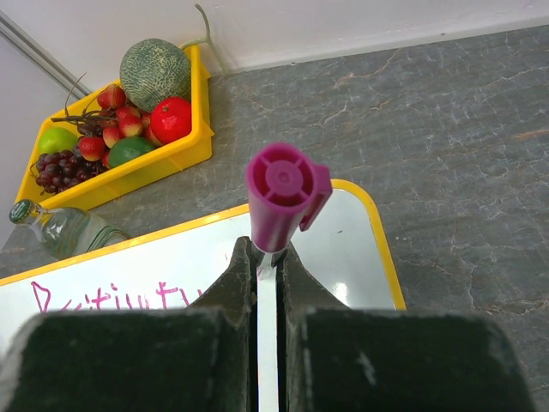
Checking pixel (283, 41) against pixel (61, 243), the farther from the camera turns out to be pixel (283, 41).
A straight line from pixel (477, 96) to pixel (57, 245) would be 51.5 cm long.
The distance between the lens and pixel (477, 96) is 39.0 cm.
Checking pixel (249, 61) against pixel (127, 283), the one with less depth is pixel (127, 283).
